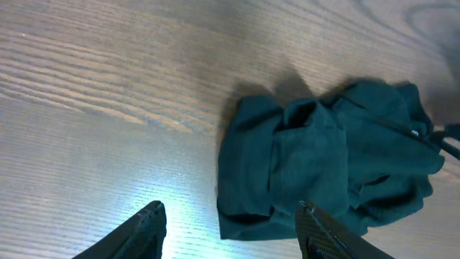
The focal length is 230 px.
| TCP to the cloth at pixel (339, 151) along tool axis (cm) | 14.8 |
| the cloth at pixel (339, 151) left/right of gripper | right |
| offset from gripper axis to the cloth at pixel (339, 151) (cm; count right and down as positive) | 11.8, 6.1 |
